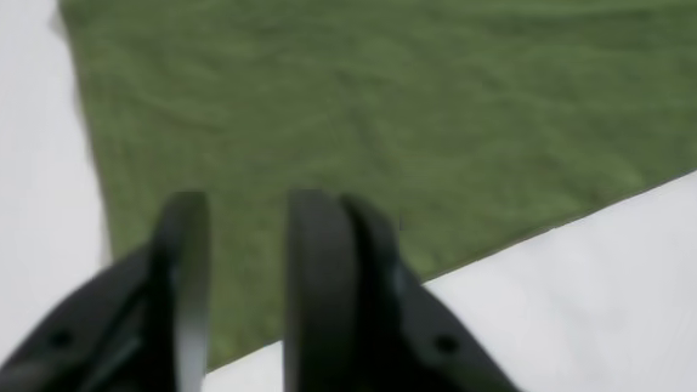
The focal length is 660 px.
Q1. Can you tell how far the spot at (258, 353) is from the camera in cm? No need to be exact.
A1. It's about 27 cm away.

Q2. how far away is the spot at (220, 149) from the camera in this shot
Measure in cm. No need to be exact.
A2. The spot at (220, 149) sits about 33 cm away.

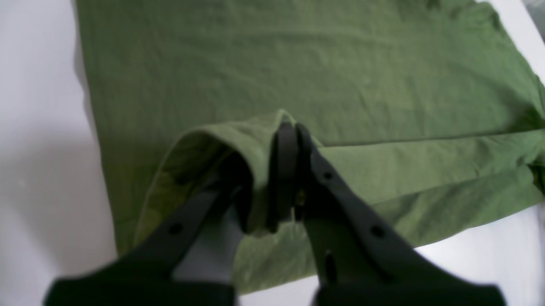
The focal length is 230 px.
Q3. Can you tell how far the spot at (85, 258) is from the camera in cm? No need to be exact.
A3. It's about 16 cm away.

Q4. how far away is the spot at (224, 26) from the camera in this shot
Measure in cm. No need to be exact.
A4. The spot at (224, 26) sits about 25 cm away.

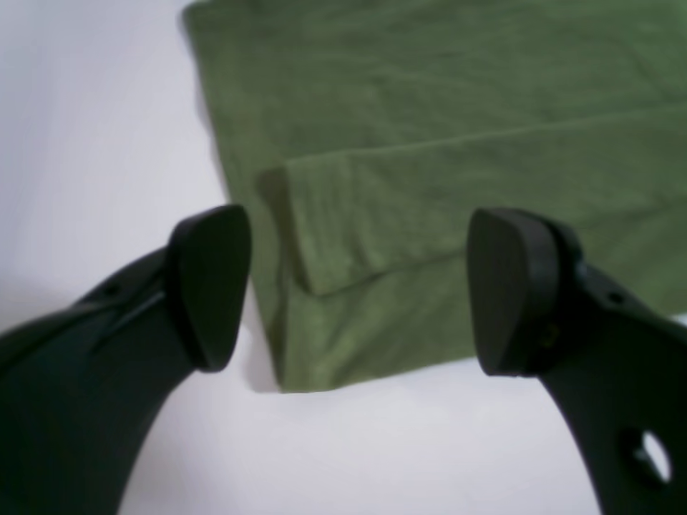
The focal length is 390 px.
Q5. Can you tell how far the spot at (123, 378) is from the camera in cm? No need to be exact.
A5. It's about 7 cm away.

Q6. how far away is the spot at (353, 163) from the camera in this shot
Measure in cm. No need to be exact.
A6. The spot at (353, 163) sits about 23 cm away.

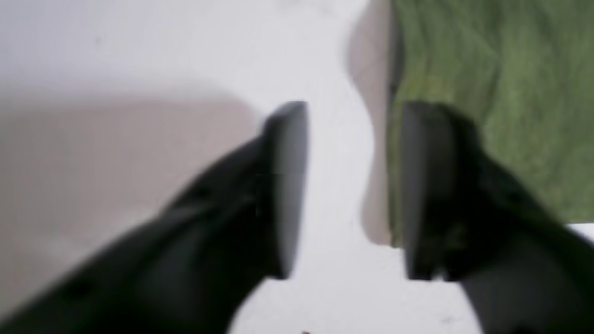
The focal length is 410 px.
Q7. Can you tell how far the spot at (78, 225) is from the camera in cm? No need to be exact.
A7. It's about 15 cm away.

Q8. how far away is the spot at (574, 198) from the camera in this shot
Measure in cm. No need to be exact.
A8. The spot at (574, 198) sits about 16 cm away.

